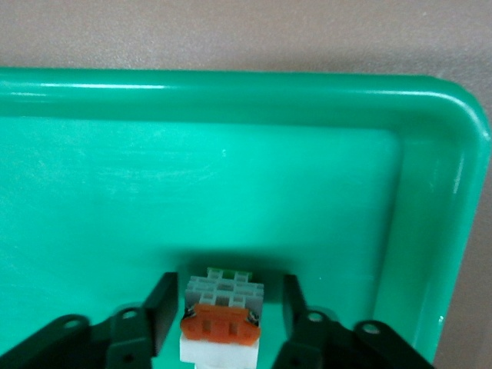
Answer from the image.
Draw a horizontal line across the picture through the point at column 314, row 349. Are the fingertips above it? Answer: Yes.
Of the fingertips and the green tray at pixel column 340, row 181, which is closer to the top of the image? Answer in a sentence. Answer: The green tray at pixel column 340, row 181 is nearer the top of the image than the fingertips.
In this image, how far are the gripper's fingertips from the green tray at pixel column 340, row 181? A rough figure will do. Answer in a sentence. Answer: Right now, the green tray is 0.09 m from the gripper tips.
